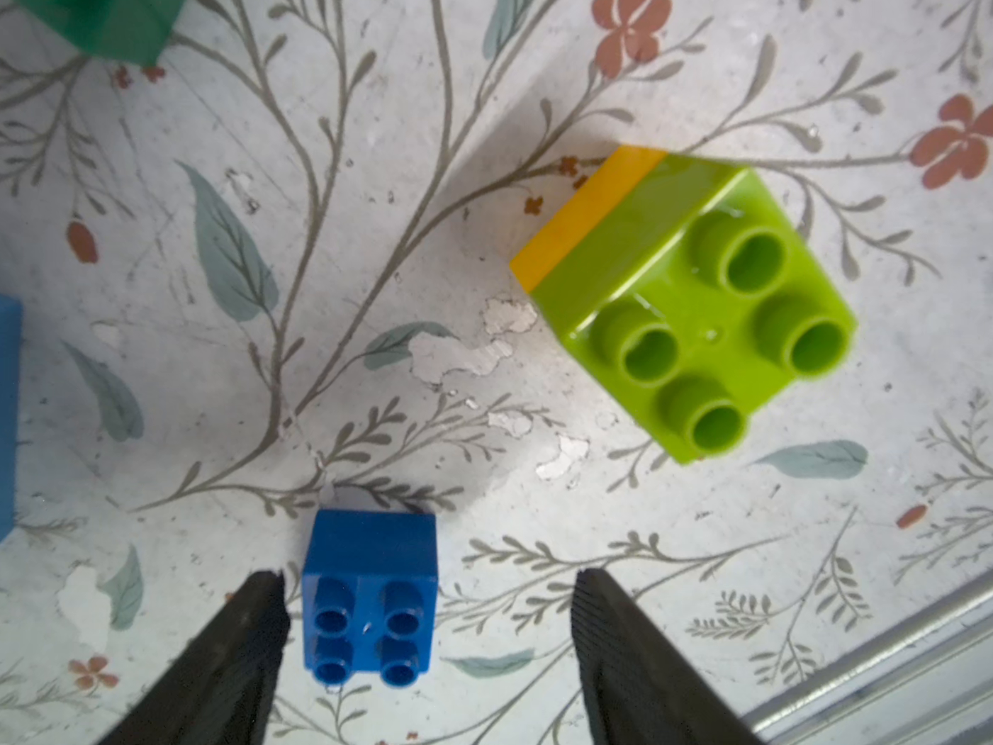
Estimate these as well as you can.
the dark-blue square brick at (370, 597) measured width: 30 millimeters
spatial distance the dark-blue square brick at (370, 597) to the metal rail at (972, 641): 178 millimeters
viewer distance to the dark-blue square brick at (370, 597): 107 millimeters
